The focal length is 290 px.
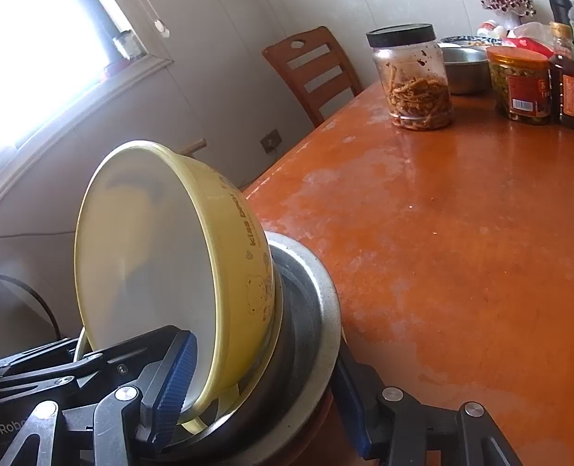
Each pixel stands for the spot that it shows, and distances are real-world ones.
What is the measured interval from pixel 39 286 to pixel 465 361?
1008 millimetres

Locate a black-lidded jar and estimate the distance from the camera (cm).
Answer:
(416,79), 29.3 cm

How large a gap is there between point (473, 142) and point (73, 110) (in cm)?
98.0

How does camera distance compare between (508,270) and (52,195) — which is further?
(52,195)

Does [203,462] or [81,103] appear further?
[81,103]

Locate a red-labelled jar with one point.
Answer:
(518, 83)

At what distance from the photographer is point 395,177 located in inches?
11.21

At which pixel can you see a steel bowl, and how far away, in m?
(465, 65), 0.333 m

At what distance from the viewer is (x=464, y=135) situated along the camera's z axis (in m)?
0.30

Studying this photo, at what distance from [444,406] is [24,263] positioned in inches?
39.20

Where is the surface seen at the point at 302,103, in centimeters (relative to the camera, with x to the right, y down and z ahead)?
(6.4, -48.9, 100.7)

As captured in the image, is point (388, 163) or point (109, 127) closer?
point (388, 163)

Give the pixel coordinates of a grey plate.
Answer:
(309, 330)

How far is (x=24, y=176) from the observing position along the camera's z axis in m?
0.57

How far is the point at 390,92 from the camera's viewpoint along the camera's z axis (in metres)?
0.33

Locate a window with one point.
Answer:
(0,46)

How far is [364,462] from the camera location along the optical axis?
4.45 inches

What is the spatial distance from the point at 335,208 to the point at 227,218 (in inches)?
8.14

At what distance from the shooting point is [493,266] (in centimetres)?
16.8

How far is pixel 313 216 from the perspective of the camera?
287 millimetres

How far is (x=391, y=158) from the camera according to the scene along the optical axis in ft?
1.03

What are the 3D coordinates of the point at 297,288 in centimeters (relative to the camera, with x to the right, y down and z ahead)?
(0.5, 2.6, 13.6)
